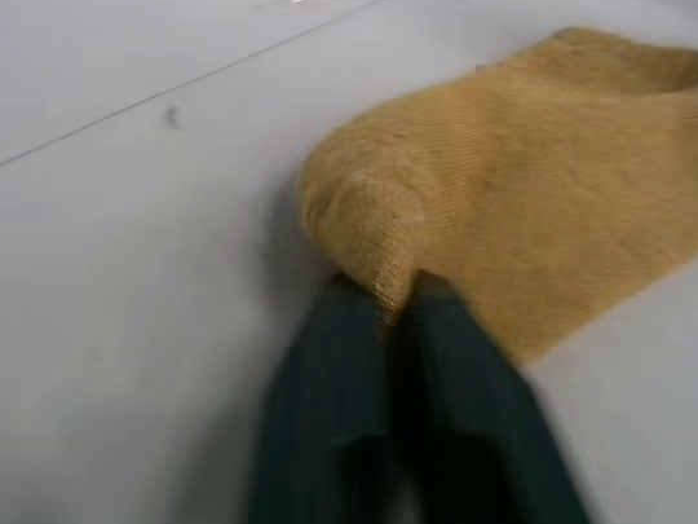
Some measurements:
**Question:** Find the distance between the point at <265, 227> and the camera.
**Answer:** The point at <265, 227> sits about 11.7 cm away.

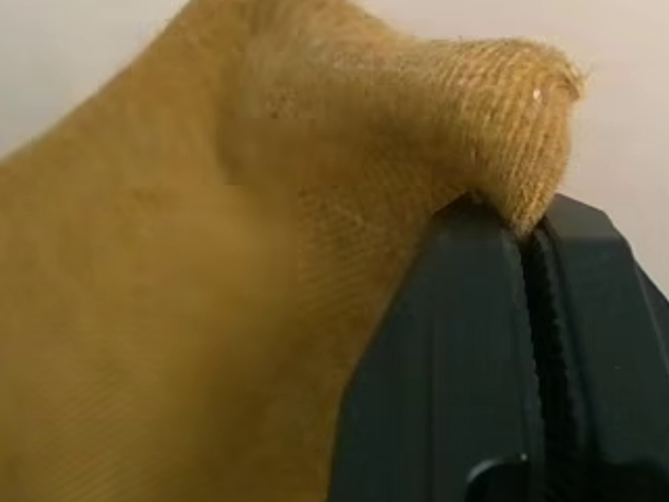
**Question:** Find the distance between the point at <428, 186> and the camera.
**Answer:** The point at <428, 186> sits about 9.1 cm away.

